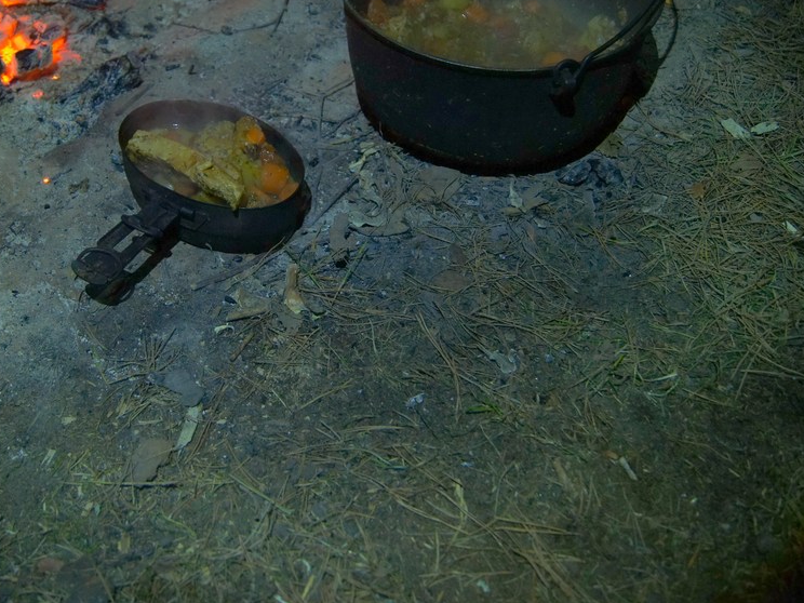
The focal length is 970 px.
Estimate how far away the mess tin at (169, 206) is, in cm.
82.5
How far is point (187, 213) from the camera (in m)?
0.79
